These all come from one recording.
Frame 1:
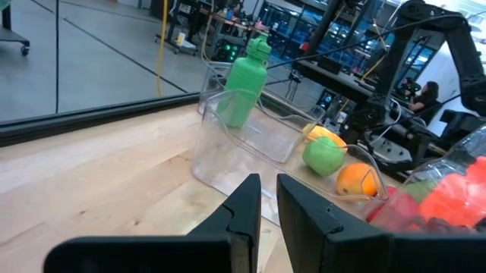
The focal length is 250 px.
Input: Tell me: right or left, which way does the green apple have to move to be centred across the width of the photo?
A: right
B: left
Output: B: left
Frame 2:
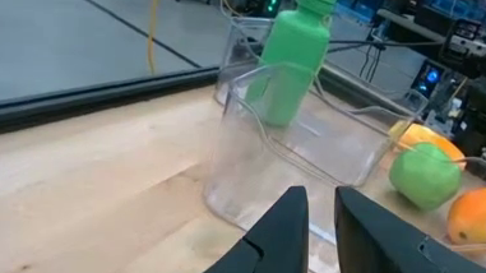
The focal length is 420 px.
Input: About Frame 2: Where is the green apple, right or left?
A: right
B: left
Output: A: right
